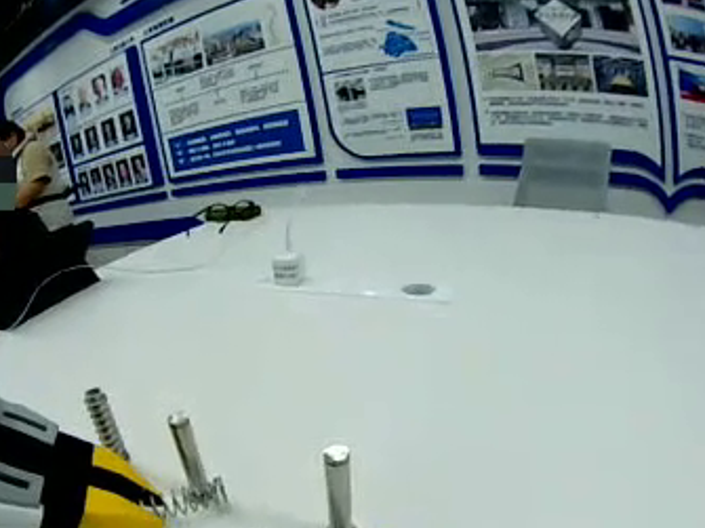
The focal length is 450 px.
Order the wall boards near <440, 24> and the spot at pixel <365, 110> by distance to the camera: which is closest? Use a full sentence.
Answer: Looking at the wall boards near <440, 24> and the spot at pixel <365, 110>, the camera sits closer to the wall boards near <440, 24>.
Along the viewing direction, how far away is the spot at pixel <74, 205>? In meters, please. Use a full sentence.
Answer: Relative to the camera, the spot at pixel <74, 205> sits at a depth of 3.360 meters.
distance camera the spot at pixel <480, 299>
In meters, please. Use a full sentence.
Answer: The estimated depth of the spot at pixel <480, 299> from the camera is 0.481 meters.
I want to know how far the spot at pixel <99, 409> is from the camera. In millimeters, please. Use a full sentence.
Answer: Seen from the camera, the spot at pixel <99, 409> lies at a depth of 234 millimeters.
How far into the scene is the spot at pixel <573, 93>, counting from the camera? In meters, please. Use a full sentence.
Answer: The spot at pixel <573, 93> lies at roughly 1.789 meters from the camera.
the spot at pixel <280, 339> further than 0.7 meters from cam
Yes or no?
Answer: No.
